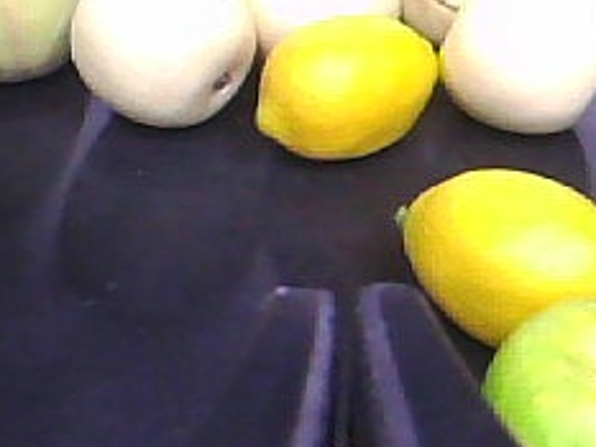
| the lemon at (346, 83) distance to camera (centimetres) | 55.9 |
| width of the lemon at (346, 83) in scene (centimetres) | 8.1 |
